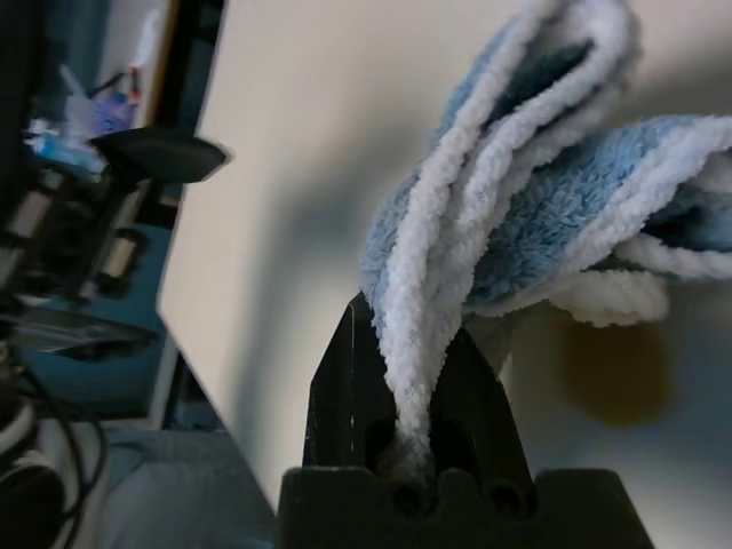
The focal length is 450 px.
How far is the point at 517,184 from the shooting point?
3.69 inches

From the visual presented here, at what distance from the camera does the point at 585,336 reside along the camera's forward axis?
166mm

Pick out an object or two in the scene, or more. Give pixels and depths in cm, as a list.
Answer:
- folded rag [539, 206]: 9.9 cm

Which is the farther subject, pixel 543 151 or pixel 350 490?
pixel 543 151

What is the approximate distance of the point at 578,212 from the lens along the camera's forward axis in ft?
0.31

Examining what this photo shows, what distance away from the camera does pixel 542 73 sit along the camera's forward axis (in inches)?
3.81

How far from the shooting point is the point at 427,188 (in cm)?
9.0

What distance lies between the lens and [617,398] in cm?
15.4

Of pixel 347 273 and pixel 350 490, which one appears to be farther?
pixel 347 273

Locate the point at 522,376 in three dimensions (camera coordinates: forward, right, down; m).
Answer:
(0.185, 0.067, 0.042)

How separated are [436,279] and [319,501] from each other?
46 mm

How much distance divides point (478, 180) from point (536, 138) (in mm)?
17

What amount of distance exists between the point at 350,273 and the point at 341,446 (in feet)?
0.69

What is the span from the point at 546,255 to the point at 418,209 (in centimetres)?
3.3

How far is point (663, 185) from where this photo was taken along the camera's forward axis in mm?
85

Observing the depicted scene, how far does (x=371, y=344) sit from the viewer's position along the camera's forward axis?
0.300ft

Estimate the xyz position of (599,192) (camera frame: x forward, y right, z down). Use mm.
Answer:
(92, 49, -17)

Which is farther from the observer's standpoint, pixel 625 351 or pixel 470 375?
pixel 625 351
